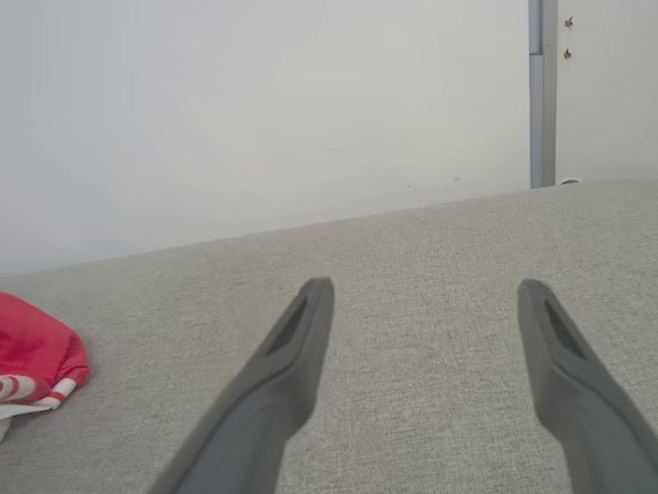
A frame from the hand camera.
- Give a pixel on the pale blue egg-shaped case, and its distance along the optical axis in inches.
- I'd need a view that shows the pale blue egg-shaped case, and this one doesn't.
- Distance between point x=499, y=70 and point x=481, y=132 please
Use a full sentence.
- The distance of point x=499, y=70 from point x=481, y=132 is about 3.1 inches.
